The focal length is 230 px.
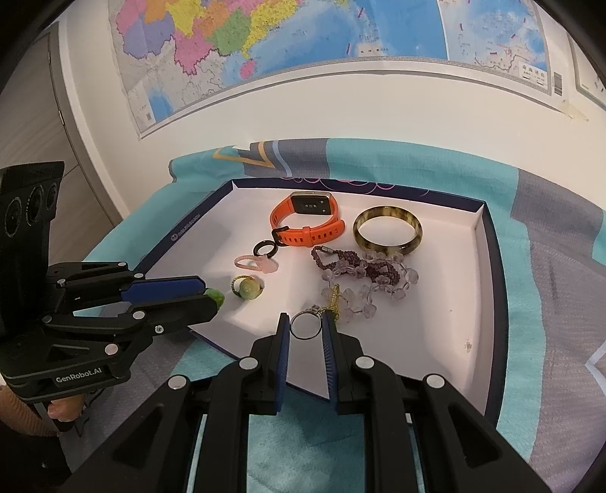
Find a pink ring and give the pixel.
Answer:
(256,262)

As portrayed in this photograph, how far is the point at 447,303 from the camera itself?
0.14m

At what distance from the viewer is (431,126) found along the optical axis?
20.9 cm

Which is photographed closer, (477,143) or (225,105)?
(477,143)

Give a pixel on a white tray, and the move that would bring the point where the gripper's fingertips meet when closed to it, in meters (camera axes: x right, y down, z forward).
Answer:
(447, 303), offset (0.098, -0.008, 0.007)

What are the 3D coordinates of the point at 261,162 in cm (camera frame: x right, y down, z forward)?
(-7.1, -16.5, 35.7)

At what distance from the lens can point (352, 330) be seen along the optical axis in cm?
14.1

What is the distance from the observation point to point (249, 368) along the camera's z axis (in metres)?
0.07

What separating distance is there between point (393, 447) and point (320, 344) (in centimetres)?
9.9

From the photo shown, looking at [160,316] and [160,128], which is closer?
[160,316]

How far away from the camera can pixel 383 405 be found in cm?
5.6

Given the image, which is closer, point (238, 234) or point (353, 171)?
point (238, 234)

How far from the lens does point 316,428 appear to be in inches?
4.06

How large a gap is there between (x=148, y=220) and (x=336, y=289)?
368mm

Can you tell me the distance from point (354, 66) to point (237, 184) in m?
0.22

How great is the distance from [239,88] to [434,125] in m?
0.30

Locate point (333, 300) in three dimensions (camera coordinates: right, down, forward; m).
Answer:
(0.020, 0.026, 0.154)

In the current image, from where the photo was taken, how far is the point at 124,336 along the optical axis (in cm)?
8.2

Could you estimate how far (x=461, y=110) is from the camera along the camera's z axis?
0.573 ft
